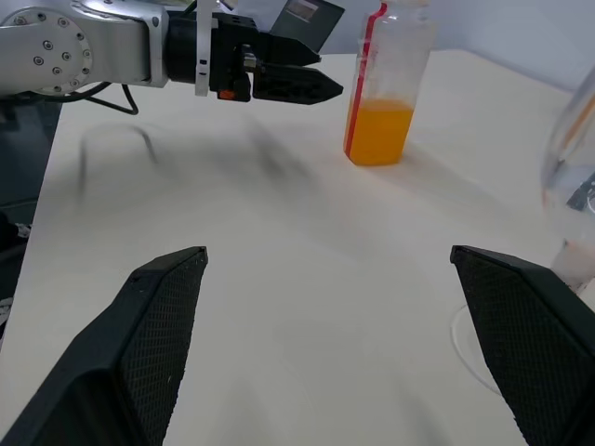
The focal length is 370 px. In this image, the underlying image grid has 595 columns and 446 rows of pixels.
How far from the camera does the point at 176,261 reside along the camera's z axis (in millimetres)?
85

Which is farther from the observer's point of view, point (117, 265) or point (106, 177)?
point (106, 177)

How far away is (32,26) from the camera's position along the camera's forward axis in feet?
0.815

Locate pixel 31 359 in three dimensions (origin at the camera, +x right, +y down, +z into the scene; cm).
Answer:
(-13.6, 7.0, 18.6)

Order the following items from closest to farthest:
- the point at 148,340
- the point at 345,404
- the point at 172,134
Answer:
1. the point at 148,340
2. the point at 345,404
3. the point at 172,134

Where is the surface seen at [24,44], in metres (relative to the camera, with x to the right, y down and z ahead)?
(-0.188, -0.125, 0.250)

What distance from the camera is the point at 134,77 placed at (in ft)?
0.976

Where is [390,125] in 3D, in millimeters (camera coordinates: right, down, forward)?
(93, -95, 353)

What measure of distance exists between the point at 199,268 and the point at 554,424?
83 millimetres

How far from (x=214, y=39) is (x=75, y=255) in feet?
0.631

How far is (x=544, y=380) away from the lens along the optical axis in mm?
67

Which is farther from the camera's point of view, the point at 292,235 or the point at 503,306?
the point at 292,235

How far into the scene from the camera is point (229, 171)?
0.337 metres

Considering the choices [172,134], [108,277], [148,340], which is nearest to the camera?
[148,340]

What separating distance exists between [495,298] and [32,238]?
291 mm

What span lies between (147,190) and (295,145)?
0.522ft

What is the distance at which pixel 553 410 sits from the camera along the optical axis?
0.064 m

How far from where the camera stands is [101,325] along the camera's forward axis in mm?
63

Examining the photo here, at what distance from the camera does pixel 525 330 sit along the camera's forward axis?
0.236 ft

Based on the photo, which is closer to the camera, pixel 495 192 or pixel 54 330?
pixel 54 330

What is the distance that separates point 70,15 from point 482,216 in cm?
35.3

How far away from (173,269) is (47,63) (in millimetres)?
269

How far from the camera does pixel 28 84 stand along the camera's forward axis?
0.865ft
